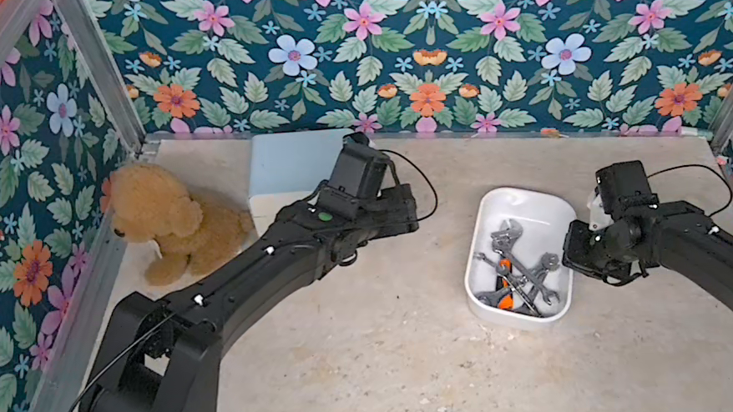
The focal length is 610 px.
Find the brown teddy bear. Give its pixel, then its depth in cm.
(143, 202), 89.7 cm
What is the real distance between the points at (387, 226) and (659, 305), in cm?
49.0
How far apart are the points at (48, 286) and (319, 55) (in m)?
0.600
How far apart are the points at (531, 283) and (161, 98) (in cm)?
78.1
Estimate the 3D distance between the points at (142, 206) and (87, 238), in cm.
29.4
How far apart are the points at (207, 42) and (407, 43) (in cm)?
35.9
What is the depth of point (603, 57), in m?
1.135
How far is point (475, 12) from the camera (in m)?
1.056
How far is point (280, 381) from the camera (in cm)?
91.8
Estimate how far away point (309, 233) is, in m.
0.640
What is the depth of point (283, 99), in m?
1.201
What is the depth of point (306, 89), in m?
1.181
